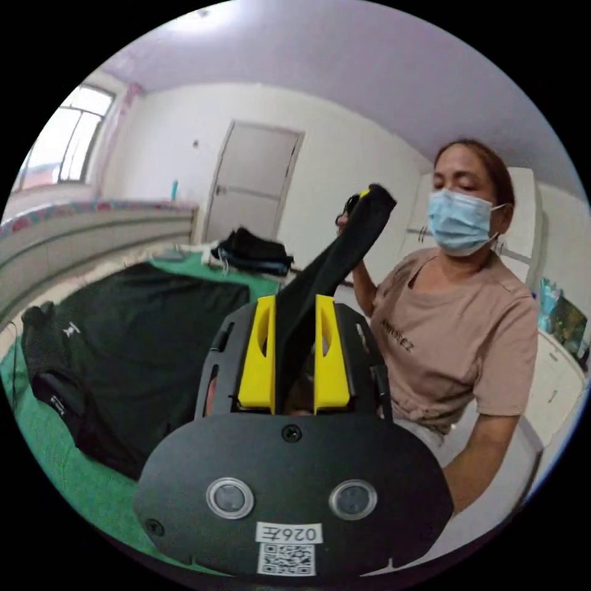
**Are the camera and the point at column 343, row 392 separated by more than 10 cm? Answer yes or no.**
no

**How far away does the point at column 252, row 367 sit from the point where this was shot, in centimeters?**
It's about 7.4 cm away.

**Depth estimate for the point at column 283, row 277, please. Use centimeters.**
I'd estimate 97.7 cm.

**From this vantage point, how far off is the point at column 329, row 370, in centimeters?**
That's 7.4 cm.

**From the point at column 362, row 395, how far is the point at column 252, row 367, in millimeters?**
They're about 50 mm apart.

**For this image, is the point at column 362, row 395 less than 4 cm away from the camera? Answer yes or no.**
no

